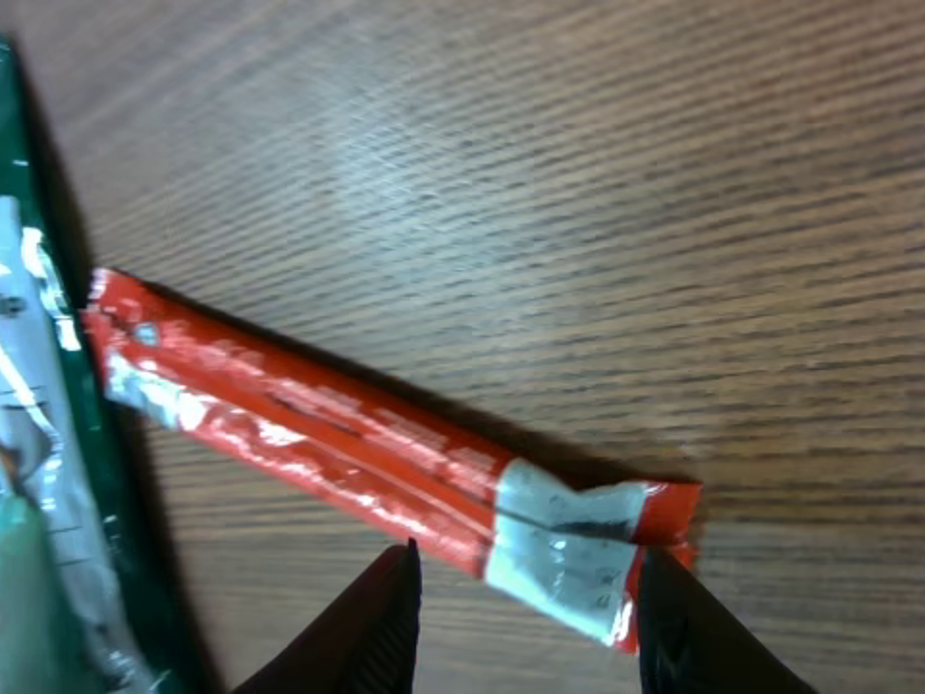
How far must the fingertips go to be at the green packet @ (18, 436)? The green packet @ (18, 436) is 0.153 m away.
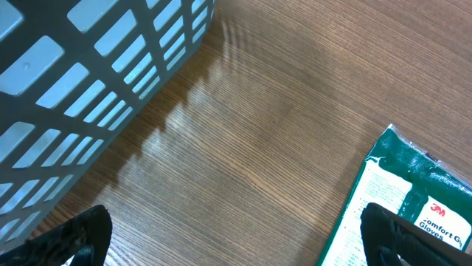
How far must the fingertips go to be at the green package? The green package is 0.246 m away.
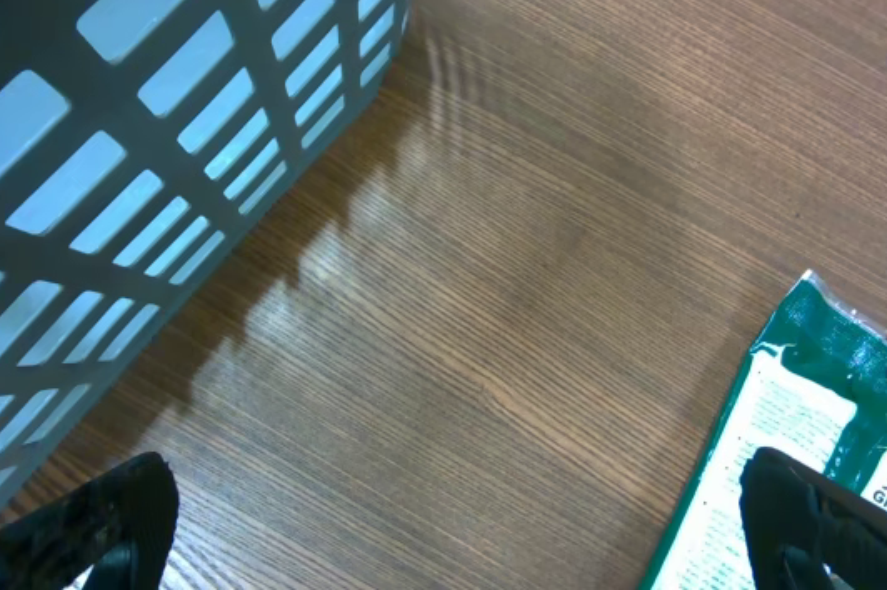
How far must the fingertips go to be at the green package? The green package is 0.245 m away.
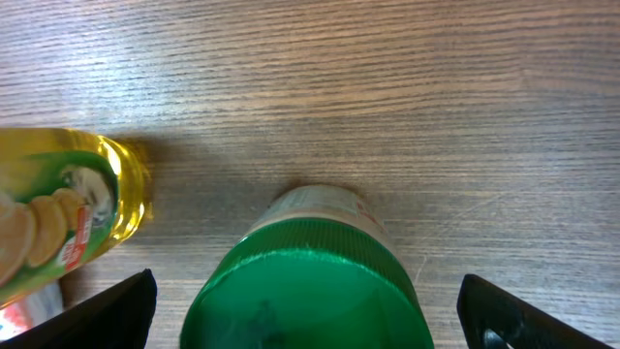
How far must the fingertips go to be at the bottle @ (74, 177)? The bottle @ (74, 177) is 0.102 m away.
